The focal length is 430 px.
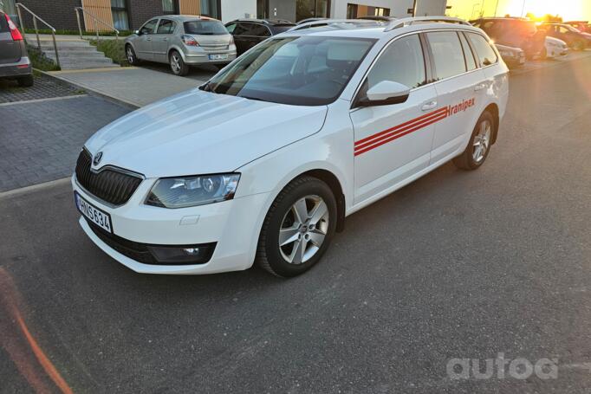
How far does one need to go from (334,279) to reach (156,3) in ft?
57.2

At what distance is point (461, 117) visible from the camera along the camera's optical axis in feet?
15.0

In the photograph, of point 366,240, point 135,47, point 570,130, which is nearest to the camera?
point 366,240

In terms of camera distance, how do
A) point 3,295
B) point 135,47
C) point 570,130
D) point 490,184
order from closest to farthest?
point 3,295
point 490,184
point 570,130
point 135,47

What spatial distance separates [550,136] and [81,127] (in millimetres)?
7649

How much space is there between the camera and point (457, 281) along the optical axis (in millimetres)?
3096

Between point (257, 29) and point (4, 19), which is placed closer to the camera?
point (4, 19)

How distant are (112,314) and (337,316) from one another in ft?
4.71

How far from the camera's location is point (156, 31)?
40.5 ft

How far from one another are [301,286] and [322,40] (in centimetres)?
223

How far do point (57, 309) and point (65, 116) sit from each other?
225 inches

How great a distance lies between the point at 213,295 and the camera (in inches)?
116

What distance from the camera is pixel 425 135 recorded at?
404 cm

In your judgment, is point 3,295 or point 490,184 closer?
point 3,295

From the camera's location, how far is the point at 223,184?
8.34 ft

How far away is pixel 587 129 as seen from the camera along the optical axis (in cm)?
754

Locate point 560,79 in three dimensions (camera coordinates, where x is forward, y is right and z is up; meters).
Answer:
(14.17, 8.71, 3.88)

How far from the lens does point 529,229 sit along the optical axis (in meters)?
3.88

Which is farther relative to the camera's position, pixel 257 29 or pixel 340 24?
pixel 257 29

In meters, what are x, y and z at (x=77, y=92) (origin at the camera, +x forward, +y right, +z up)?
(9.27, -4.69, 2.26)

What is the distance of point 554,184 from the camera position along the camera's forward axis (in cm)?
497

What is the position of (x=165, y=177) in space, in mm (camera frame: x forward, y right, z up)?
(2551, -772, 113)

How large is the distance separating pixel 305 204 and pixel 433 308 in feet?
3.57
